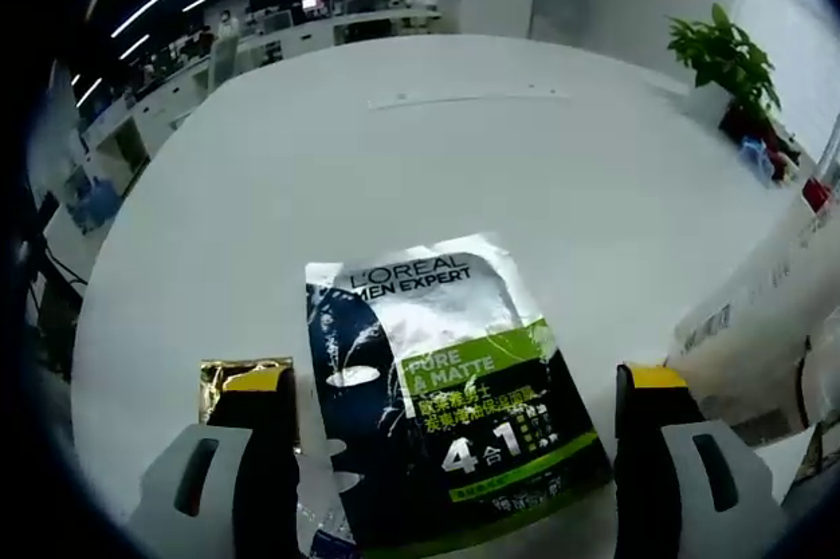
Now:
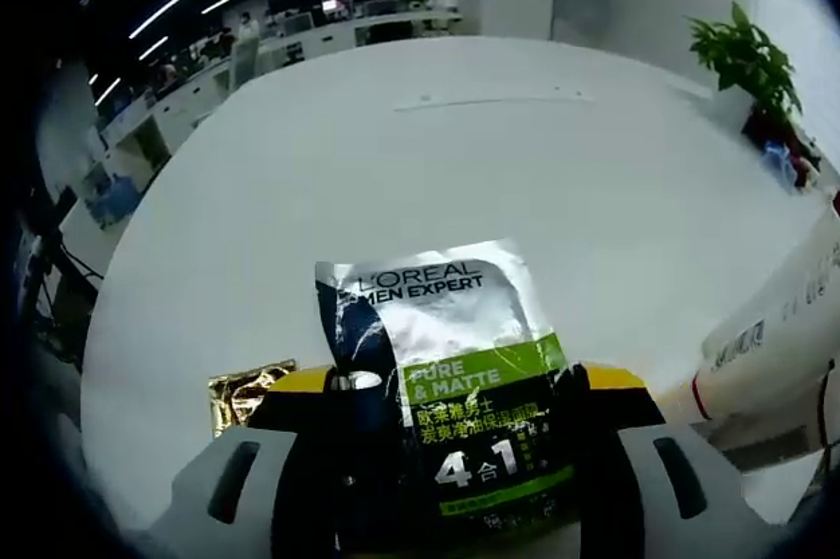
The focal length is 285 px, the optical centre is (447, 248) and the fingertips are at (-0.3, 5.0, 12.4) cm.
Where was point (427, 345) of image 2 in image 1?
[422, 336]
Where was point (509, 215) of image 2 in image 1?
[490, 211]
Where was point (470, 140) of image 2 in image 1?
[450, 136]
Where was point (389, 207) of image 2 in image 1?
[374, 203]
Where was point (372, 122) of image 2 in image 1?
[351, 120]
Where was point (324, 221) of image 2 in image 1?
[308, 220]
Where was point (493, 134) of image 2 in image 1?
[472, 130]
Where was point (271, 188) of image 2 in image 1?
[253, 188]
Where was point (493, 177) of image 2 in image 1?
[474, 172]
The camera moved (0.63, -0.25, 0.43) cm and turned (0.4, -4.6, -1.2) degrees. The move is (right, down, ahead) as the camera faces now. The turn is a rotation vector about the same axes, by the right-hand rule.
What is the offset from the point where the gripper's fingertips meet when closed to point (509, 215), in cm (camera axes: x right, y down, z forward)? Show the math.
Same point in image 1: (490, 211)
Lens distortion: small
Corrected for the turn = (490, 211) rotated by (-0.4, 4.6, 1.2) degrees = (514, 214)
Disparity in x = 514 − 509 = 5 px, too small to triangulate
Estimated depth ≈ 18.7 cm
Right of the camera = (x − centre x) × depth ÷ focal length = (509 − 447) × 18.7 ÷ 285 = 4.1 cm
Down from the camera = (y − centre y) × depth ÷ focal length = (215 − 248) × 18.7 ÷ 285 = -2.2 cm
Offset = (right, down, depth) − fingertips = (4.1, -2.2, 18.7) − (-0.3, 5.0, 12.4) = (4.4, -7.2, 6.3) cm
Between the fingers? no
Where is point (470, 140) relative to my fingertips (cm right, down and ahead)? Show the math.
Same point in image 1: (450, 136)
Lens distortion: small
Corrected for the turn = (450, 136) rotated by (-0.4, 4.6, 1.2) degrees = (475, 138)
Disparity in x = 475 − 470 = 5 px, too small to triangulate
Estimated depth ≈ 25.1 cm
Right of the camera ≈ 2.1 cm
Down from the camera ≈ -10.1 cm
Offset = (right, down, depth) − fingertips = (2.1, -10.1, 25.1) − (-0.3, 5.0, 12.4) = (2.4, -15.1, 12.7) cm
Between the fingers? no
